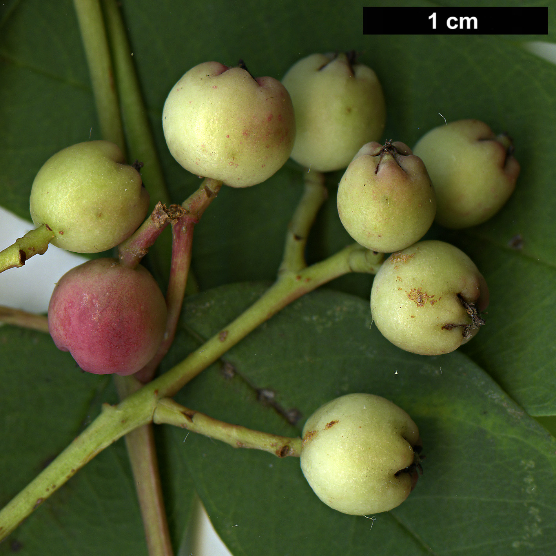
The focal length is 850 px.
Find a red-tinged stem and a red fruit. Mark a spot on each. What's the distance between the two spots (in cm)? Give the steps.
Red-tinged stem: pixel (179, 268), depth ≈ 4.8 cm
Red fruit: pixel (107, 316), depth ≈ 4.5 cm
Offset across the image ≈ 0.4 cm
Depth offset = 4.8 − 4.5 = 0.3 cm
Distance = √(offset across the image² + depth offset²) = √(0.4² + 0.3²) = 0.5 cm
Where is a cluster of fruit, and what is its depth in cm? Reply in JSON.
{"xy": [367, 209], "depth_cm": 4.4}
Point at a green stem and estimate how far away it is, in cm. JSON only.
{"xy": [265, 312], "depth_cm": 5.0}
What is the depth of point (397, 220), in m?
0.044
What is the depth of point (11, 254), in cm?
4.3
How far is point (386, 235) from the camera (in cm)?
4.4
